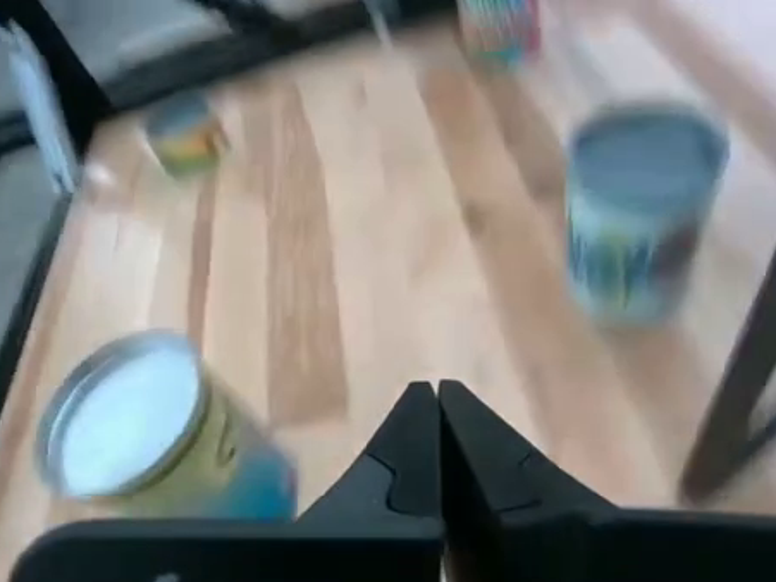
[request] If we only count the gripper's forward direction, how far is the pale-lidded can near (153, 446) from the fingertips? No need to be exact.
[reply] 0.07 meters.
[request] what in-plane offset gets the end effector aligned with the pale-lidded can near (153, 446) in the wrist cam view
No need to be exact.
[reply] Left: 0.09 meters and down: 0.05 meters.
